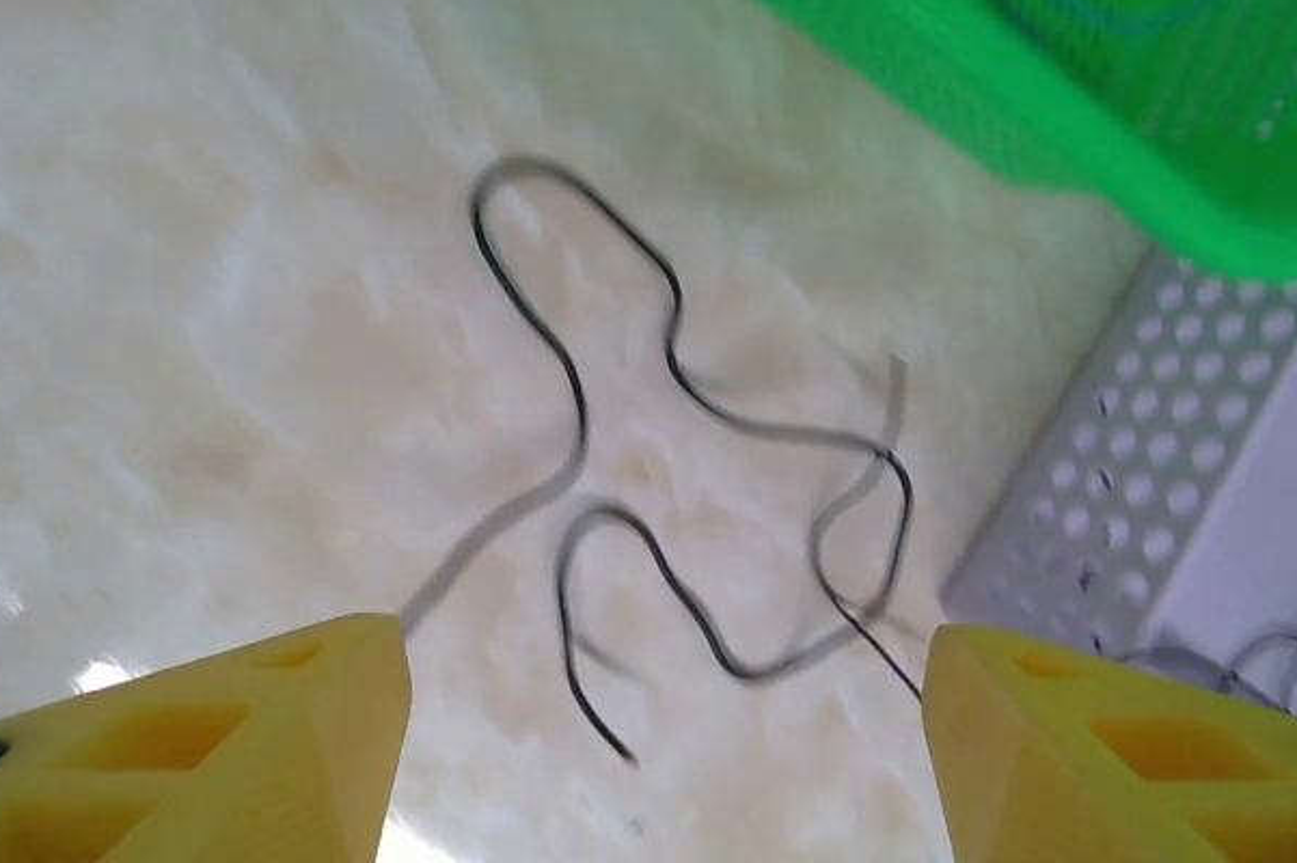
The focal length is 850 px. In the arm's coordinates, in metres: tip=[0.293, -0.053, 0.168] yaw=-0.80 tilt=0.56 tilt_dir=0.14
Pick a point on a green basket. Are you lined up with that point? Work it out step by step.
Green basket: at (1216, 124)
Where the gripper would land: (475, 465)
Offset right in the picture ≈ 0.217 m
Offset up in the picture ≈ 0.104 m
Picture right, in the arm's axes = (cos(yaw), sin(yaw)) = (cos(-0.80), sin(-0.80)) = (0.697, -0.717)
Picture up, in the arm's axes = (-sin(yaw), cos(yaw)) = (0.717, 0.697)
Move = offset right × picture right + offset up × picture up = 0.217 × (0.697, -0.717) + 0.104 × (0.717, 0.697) = (0.226, -0.083) m
New position = tip + move = (0.293, -0.053) + (0.226, -0.083) = (0.519, -0.136) m
Distance to move = √(0.226² + (-0.083)²) = 0.241 m
Lined up (within 0.02 m)? 0.241 ≥ 0.02, so no
